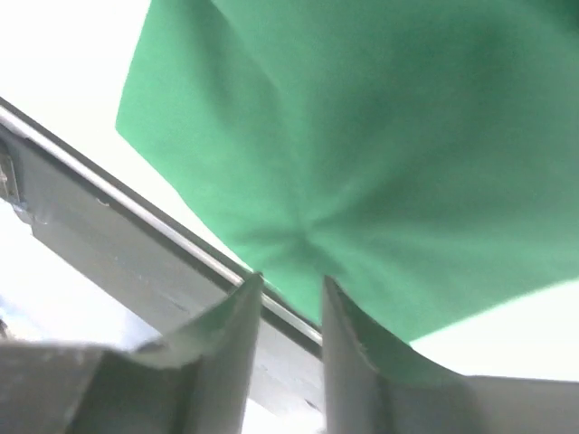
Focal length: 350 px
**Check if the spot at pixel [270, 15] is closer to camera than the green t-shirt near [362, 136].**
Yes

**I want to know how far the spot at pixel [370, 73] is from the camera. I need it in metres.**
0.139

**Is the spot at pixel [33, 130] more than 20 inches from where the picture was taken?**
No

